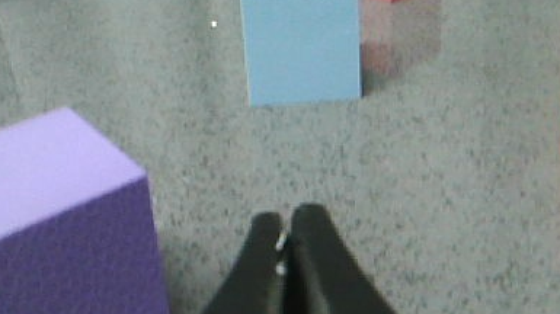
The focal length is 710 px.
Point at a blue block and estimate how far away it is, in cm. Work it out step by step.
Location: (298, 3)
Endpoints: (244, 35), (357, 27)
Span in the image = sqrt((357 - 244)^2 + (35 - 27)^2) = 113 px
Real span ≈ 5.8 cm
Distance = focal length * real span / span in the image = 710 * 5.8 / 113 = 36.4 cm
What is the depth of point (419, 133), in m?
0.345
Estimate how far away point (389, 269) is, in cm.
25.5
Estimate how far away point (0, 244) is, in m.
0.187
